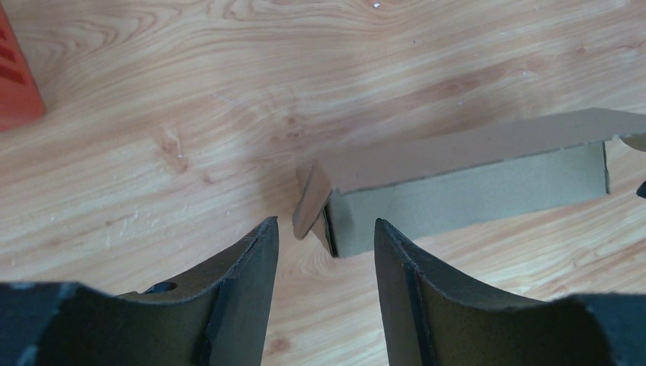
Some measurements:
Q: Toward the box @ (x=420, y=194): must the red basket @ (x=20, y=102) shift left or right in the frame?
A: Right.
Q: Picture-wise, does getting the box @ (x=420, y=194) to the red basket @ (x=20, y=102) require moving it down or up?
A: Up.
